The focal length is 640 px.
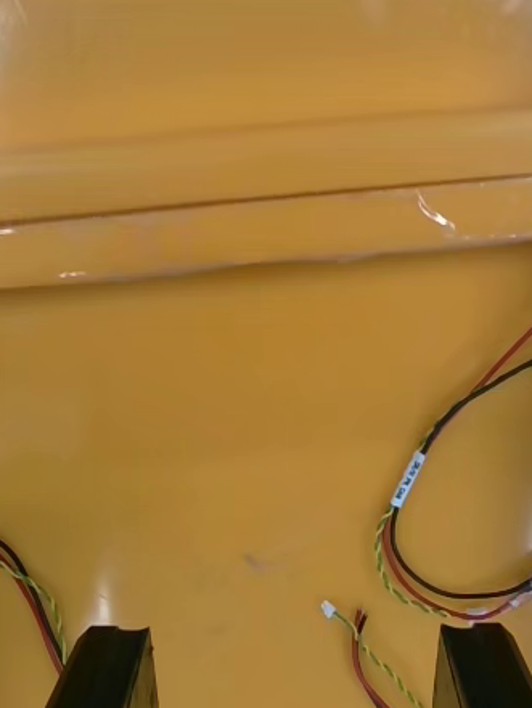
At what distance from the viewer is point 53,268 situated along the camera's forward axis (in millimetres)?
160

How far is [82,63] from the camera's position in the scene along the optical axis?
0.205 m

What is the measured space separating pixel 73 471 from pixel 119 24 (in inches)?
6.26

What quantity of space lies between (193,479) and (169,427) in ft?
0.075

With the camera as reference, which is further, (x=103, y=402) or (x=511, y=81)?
(x=103, y=402)

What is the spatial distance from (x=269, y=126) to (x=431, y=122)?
7.3cm

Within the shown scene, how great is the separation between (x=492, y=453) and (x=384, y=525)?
51 mm

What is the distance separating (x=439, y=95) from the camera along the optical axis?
0.675ft

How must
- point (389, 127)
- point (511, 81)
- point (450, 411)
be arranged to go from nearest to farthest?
point (389, 127) < point (511, 81) < point (450, 411)

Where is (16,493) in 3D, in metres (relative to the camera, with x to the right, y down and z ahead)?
(-0.096, 0.054, 0.250)

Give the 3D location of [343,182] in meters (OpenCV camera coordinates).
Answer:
(0.019, -0.042, 0.154)

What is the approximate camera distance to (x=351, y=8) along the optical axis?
199mm

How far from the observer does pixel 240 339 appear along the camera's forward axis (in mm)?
231

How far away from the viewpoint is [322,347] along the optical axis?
231 millimetres

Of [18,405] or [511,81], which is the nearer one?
[511,81]

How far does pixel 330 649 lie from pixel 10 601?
0.437ft

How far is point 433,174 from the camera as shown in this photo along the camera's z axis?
0.153 m

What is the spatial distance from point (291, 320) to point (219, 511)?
8.2 cm

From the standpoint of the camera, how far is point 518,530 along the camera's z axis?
9.94 inches

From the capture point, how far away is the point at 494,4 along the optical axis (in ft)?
0.648

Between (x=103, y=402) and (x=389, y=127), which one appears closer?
(x=389, y=127)

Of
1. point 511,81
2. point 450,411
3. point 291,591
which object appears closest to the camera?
point 511,81

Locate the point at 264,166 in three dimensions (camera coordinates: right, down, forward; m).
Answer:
(0.000, -0.046, 0.153)
